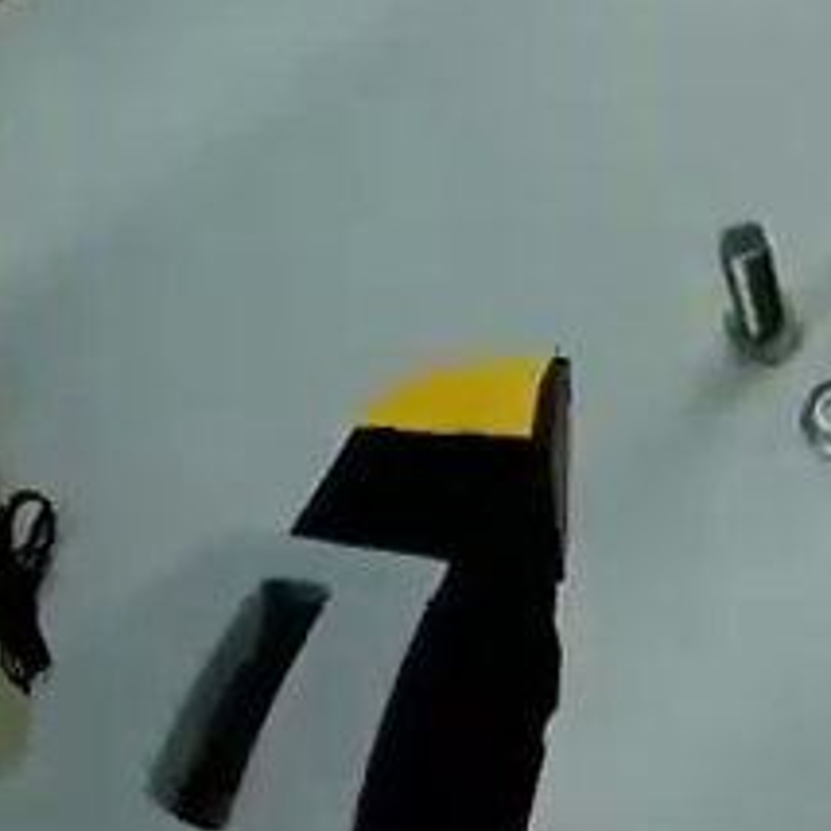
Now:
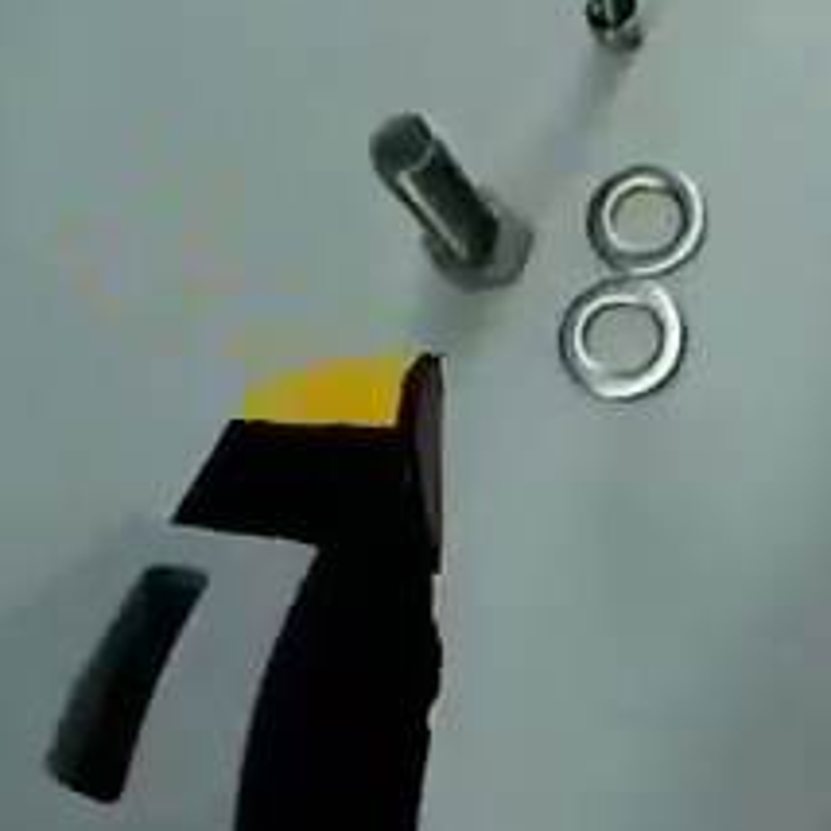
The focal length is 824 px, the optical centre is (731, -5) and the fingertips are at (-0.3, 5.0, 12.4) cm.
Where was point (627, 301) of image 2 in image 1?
out of view
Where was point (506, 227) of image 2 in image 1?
[789, 322]
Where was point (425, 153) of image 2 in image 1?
[755, 250]
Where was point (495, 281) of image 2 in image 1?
[769, 358]
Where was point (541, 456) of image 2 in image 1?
[767, 489]
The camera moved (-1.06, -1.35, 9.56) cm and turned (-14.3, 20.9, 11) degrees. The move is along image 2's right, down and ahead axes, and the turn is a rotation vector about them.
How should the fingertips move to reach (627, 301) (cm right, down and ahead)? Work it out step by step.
Same point in image 1: out of view, so can't triangulate
Depth by eye ≈ 22.7 cm
Right of the camera ≈ -3.0 cm
Down from the camera ≈ 8.9 cm
From the fingertips = (right, down, depth) - fingertips = (-3.0, 8.9, 22.7) - (-0.3, 5.0, 12.4) = (-2.7, 3.9, 10.3) cm
Between the fingers? no
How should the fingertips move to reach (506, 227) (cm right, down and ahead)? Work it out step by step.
Same point in image 1: (789, 322)
Lens distortion: too large to triangulate
Depth by eye ≈ 24.0 cm
Right of the camera ≈ -6.9 cm
Down from the camera ≈ 7.1 cm
From the fingertips = (right, down, depth) - fingertips = (-6.9, 7.1, 24.0) - (-0.3, 5.0, 12.4) = (-6.6, 2.1, 11.6) cm
Between the fingers? no
